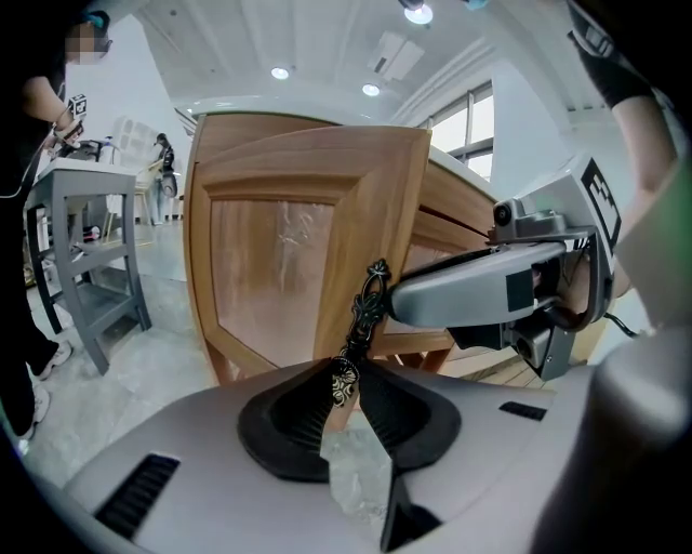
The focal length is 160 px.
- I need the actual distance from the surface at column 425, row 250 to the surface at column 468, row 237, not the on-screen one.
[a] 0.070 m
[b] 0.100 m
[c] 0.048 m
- b
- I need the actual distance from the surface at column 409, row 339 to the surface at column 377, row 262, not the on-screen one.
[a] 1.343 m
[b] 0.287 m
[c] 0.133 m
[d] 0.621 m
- b
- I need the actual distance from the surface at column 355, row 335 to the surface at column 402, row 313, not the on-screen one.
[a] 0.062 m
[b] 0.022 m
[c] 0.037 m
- c
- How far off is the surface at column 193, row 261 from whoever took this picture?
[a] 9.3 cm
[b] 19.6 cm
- b
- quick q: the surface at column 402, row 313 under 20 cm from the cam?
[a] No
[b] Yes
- b
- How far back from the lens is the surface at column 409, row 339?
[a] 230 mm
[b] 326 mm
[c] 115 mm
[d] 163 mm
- b
